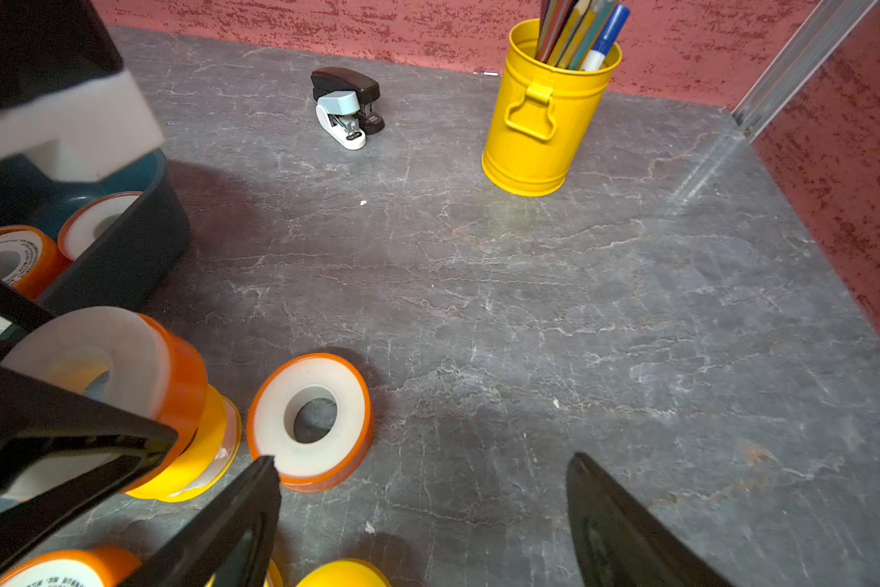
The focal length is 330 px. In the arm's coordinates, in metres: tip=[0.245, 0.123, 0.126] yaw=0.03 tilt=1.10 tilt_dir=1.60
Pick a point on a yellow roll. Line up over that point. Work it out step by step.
Yellow roll: at (198, 457)
Where the gripper would land: (415, 511)
Gap right in the image ≈ -0.114 m
Gap up in the image ≈ 0.017 m
Image right, in the arm's axes = (cos(yaw), sin(yaw)) = (cos(0.03), sin(0.03)) = (1.000, 0.030)
Image up, in the arm's axes = (-sin(yaw), cos(yaw)) = (-0.030, 1.000)
Move = gap right × image right + gap up × image up = -0.114 × (1.000, 0.030) + 0.017 × (-0.030, 1.000) = (-0.115, 0.014) m
Goal = tip + move = (0.245, 0.123) + (-0.115, 0.014) = (0.130, 0.137) m
Length of the move = √((-0.115)² + 0.014²) = 0.116 m
Lined up already (within 0.02 m)? 0.116 ≥ 0.02, so no
